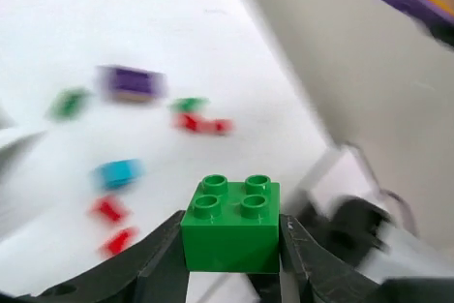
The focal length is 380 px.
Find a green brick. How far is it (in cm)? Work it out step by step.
Pixel: (230, 221)
Edges: (181, 222), (278, 224)
Size in pixels = √((278 - 181)² + (224 - 222)²) = 97 px
Physical size ≈ 3.2 cm
Distance = focal length · physical size / size in pixels = 380 · 3.2 / 97 = 12.5 cm
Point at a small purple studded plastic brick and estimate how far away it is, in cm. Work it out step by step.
Pixel: (130, 83)
Edges: (109, 82), (161, 87)
Size in pixels = √((161 - 109)² + (87 - 82)²) = 52 px
Physical size ≈ 6.3 cm
Distance = focal length · physical size / size in pixels = 380 · 6.3 / 52 = 46.0 cm
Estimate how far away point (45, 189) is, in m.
0.359
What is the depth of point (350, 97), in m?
0.729
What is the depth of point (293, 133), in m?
0.643
